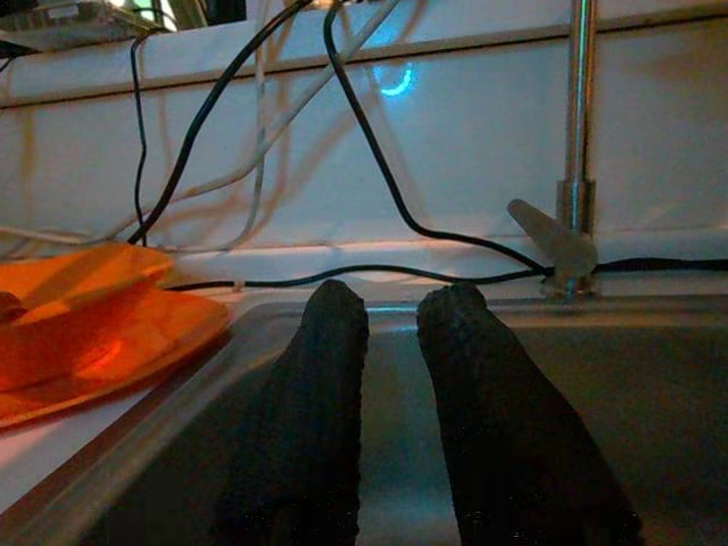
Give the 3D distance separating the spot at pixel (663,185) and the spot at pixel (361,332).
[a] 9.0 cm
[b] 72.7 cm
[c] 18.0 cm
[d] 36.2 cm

[d]

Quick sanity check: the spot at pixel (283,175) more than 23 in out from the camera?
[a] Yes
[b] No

[b]

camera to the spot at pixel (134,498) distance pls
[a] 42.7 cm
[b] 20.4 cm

[b]

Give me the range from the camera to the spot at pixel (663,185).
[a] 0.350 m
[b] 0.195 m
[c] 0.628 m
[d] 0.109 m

[a]

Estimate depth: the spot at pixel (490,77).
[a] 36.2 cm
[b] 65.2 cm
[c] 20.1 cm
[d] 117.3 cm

[a]

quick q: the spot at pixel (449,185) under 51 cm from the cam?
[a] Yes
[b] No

[a]

